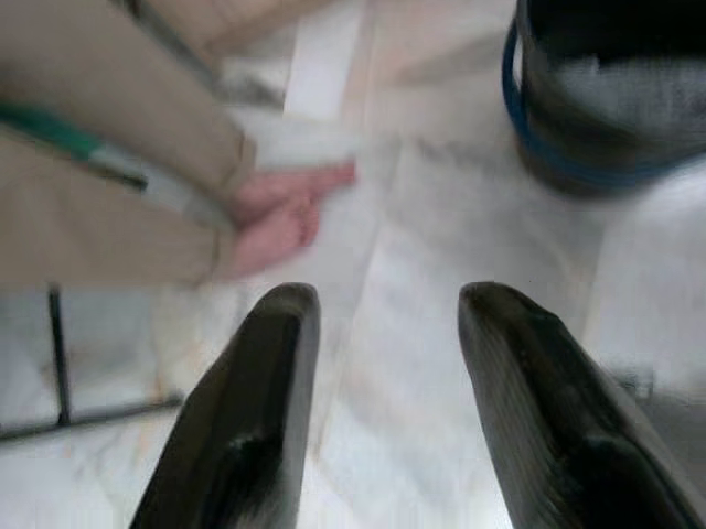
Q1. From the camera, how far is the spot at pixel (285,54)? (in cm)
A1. About 83.4 centimetres.

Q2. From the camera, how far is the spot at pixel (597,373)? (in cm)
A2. About 6.3 centimetres.

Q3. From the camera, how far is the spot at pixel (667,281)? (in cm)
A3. About 62.0 centimetres.

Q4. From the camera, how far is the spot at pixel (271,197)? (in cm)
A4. About 70.9 centimetres.

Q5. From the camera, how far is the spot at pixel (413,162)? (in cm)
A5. About 73.4 centimetres.

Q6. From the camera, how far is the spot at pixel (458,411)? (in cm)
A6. About 63.8 centimetres.

